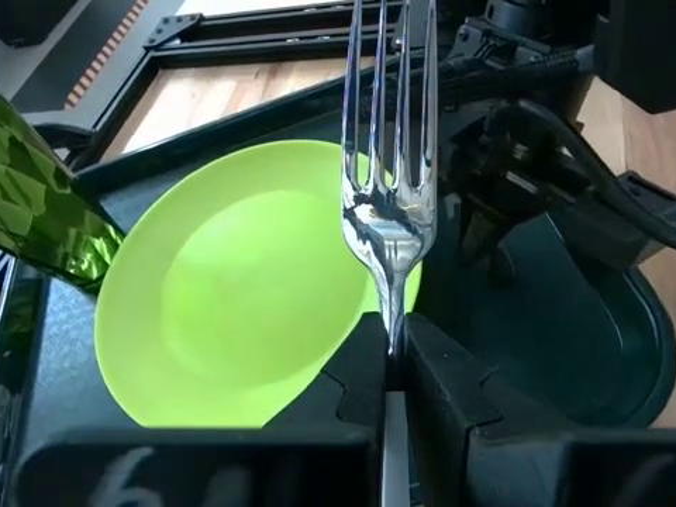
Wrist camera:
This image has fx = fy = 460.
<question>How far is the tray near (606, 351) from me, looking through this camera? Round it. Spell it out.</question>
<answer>Twenty-five centimetres.</answer>
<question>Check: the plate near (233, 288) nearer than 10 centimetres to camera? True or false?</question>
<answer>False.</answer>
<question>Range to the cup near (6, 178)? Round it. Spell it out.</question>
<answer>Twenty-eight centimetres.</answer>
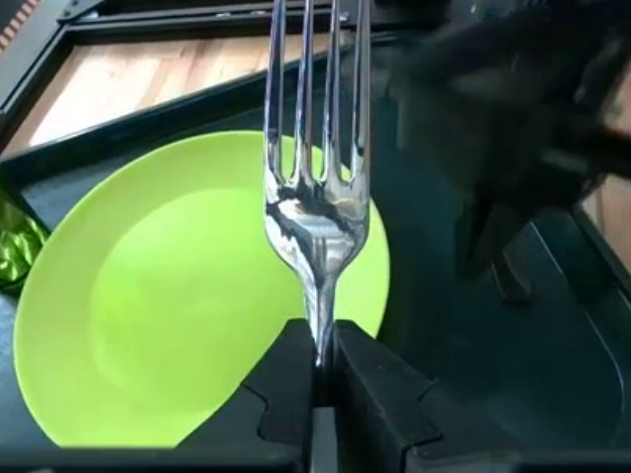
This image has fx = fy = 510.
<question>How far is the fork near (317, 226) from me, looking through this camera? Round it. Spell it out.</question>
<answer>Eleven centimetres.</answer>
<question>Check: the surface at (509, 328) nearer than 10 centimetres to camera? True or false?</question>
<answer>False.</answer>
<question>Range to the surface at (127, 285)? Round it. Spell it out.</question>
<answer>Thirty-four centimetres.</answer>
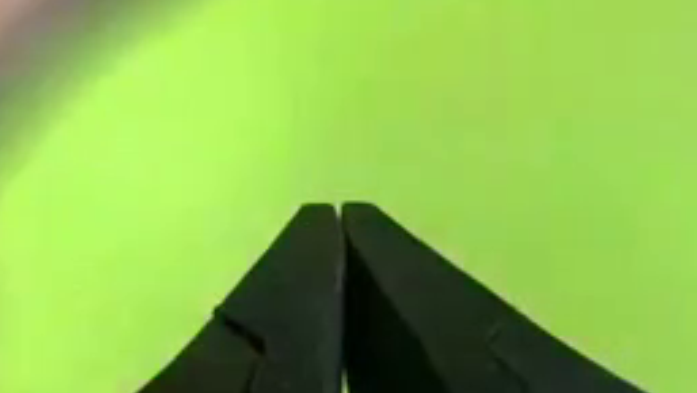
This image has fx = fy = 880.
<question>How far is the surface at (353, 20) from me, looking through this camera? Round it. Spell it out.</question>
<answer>Eighteen centimetres.</answer>
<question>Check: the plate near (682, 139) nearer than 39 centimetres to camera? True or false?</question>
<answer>True.</answer>
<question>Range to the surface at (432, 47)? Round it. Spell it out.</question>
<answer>Eighteen centimetres.</answer>
